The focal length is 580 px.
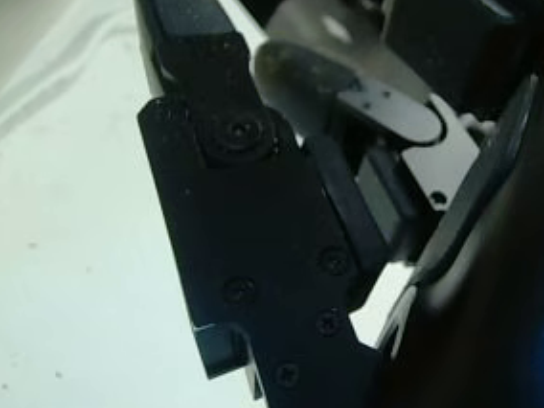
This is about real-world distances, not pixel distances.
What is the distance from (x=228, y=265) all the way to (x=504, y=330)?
0.123ft

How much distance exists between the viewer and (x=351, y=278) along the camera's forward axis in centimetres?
7.7

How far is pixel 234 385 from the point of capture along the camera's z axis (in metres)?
0.300

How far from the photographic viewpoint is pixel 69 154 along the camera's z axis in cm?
31.0

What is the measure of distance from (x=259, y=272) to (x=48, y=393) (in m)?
0.191

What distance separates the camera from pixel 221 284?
7.6 cm

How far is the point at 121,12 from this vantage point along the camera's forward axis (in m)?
0.405

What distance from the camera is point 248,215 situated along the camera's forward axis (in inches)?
3.18

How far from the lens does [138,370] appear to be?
0.882ft

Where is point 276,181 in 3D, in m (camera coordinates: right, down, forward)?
(0.001, -0.003, 0.084)

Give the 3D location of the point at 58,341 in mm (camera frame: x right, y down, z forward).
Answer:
(-83, 54, 253)

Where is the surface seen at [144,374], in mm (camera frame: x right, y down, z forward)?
(-54, 74, 271)

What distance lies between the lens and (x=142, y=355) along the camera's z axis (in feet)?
0.902

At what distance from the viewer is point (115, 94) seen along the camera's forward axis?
35.8 centimetres

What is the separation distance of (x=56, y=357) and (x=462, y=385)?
0.738ft
